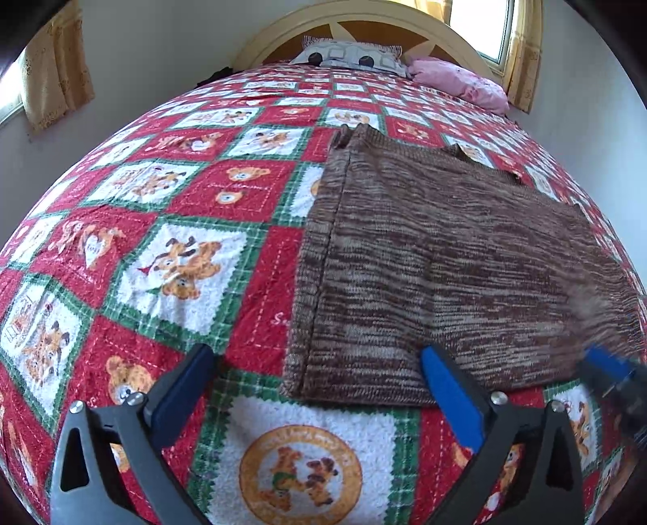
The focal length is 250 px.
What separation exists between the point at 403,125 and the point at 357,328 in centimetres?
34.1

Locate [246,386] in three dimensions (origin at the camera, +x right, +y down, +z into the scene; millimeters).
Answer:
(-31, 49, 98)

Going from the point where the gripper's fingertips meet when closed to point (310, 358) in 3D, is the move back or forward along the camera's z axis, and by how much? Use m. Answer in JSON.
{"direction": "back", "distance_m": 0.027}

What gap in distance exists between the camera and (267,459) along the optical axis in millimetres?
78

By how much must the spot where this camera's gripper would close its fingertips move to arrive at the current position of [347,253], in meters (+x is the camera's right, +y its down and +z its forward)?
(0.018, -0.047, 0.003)

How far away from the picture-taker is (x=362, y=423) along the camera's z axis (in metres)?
0.091

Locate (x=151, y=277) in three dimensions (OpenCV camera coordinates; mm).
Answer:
(-102, 1, 129)

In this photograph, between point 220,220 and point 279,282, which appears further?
point 220,220

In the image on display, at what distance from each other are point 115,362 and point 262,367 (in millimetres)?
83

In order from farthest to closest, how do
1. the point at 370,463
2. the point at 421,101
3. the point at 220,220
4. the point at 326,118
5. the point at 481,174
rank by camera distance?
the point at 421,101 → the point at 326,118 → the point at 481,174 → the point at 220,220 → the point at 370,463

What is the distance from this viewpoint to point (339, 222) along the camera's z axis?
0.146 metres

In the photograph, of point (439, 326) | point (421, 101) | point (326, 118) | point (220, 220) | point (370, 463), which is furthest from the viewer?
point (421, 101)

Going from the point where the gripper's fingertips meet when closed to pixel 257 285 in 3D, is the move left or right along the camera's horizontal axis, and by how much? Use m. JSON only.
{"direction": "left", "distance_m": 0.031}

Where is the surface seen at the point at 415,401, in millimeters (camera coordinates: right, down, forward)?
(44, 56, 93)

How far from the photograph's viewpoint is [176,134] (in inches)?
11.00

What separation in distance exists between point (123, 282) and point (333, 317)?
0.133 metres

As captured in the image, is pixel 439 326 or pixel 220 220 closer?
pixel 439 326

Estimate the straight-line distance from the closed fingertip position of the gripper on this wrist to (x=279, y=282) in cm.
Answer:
3.7

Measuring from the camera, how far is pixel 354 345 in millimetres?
109

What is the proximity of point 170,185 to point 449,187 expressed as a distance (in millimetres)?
264

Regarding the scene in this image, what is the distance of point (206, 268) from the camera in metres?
0.137

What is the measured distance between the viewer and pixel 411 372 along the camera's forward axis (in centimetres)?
10.2

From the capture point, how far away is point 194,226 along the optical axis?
0.160m

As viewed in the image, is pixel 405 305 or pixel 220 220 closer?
pixel 405 305

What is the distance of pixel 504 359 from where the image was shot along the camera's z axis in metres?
0.104

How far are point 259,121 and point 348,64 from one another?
109.8 centimetres

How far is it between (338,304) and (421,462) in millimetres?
88
